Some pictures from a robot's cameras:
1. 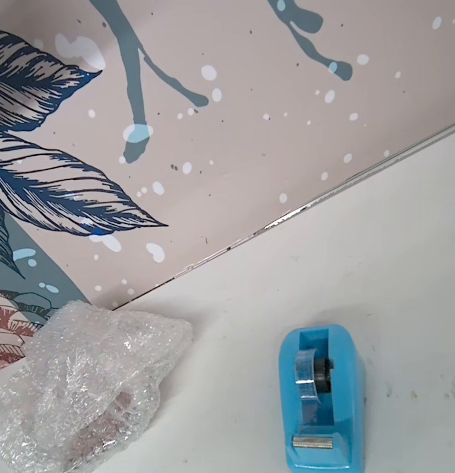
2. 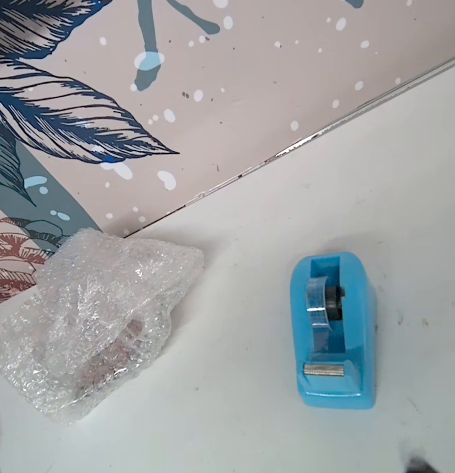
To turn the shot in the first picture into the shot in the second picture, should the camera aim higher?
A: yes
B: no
B
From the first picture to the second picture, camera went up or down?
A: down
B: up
A
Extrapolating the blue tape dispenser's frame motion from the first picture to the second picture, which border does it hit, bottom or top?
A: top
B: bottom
A
